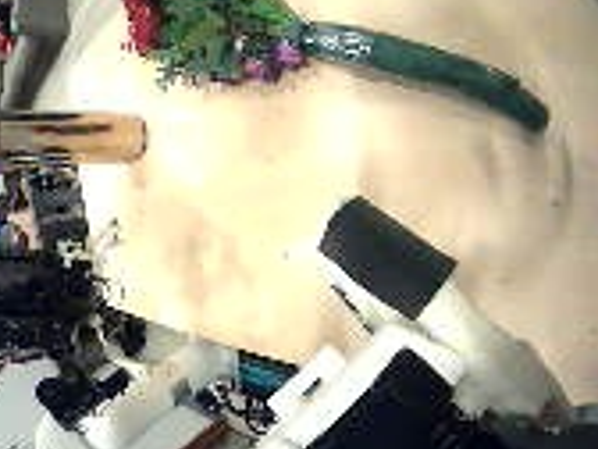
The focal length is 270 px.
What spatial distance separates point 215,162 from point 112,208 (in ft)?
1.159

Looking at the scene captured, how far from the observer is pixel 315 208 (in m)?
0.366

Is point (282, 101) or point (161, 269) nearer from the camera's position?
point (282, 101)

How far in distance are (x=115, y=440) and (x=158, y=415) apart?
0.091m

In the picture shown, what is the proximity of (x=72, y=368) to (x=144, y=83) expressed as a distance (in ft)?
1.709

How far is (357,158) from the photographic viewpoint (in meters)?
0.335

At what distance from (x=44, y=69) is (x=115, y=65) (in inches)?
99.76

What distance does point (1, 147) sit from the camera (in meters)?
0.221

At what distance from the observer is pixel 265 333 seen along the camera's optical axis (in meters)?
0.426

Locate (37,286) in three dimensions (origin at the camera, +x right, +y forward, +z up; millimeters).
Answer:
(-218, 153, -50)

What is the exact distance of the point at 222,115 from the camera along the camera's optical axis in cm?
39.5

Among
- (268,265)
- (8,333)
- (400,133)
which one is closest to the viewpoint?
(8,333)

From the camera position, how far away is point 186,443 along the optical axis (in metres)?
1.247

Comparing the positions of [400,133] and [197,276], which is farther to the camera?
[197,276]

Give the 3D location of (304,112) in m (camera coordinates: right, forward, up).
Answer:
(0.013, 0.349, 0.143)

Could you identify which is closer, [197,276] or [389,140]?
[389,140]

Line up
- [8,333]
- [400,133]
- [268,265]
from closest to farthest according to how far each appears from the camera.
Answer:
[8,333] < [400,133] < [268,265]

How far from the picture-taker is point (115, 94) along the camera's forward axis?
487 millimetres

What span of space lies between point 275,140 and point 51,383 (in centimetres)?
40.1

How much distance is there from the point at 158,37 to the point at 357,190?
0.943 feet

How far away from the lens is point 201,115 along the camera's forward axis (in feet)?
1.347

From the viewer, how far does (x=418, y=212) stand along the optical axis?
31.6cm

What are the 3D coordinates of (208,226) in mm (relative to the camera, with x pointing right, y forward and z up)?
(-150, 441, -1)
